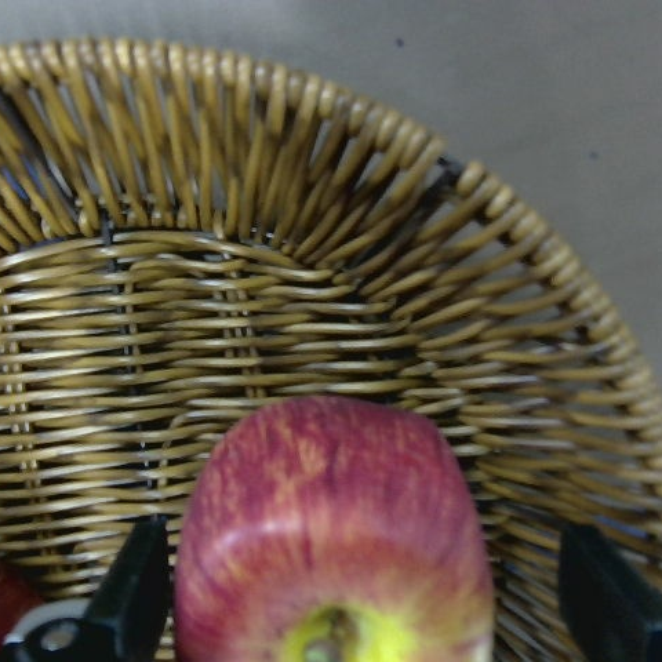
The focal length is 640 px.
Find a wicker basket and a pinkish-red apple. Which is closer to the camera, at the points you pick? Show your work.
Wicker basket: at (265, 275), depth: about 15.8 cm
Pinkish-red apple: at (330, 524), depth: about 11.1 cm
Compare the depths: 11.1 < 15.8
Closer to the camera: pinkish-red apple
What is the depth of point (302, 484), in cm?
11.4
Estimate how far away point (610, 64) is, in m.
0.154
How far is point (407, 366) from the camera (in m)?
0.162
